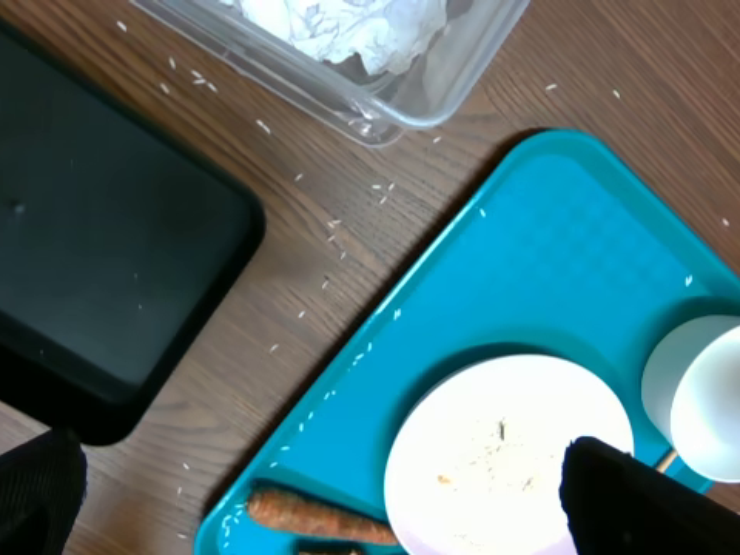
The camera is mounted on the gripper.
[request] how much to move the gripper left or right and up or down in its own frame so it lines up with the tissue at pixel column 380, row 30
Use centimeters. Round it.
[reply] It's 3 centimeters to the right and 7 centimeters up in the gripper's frame.
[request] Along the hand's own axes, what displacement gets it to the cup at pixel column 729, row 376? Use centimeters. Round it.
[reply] The fingertips will meet the cup at pixel column 729, row 376 after a gripper-frame move of 26 centimeters to the right, 13 centimeters down and 19 centimeters forward.
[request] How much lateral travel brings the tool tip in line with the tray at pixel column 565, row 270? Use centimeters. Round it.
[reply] Best guess: 17 centimeters to the right.
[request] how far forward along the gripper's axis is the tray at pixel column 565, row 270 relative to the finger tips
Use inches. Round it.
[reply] It's 10 inches.
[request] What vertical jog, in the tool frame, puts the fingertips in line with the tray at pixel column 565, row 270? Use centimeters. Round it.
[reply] The up/down offset of the tray at pixel column 565, row 270 from the tool axis, in the end effector's frame, is 8 centimeters down.
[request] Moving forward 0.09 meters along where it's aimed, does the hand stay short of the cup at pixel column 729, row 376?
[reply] Yes
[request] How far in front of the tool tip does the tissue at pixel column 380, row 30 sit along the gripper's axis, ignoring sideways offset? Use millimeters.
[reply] Close to 254 millimeters.
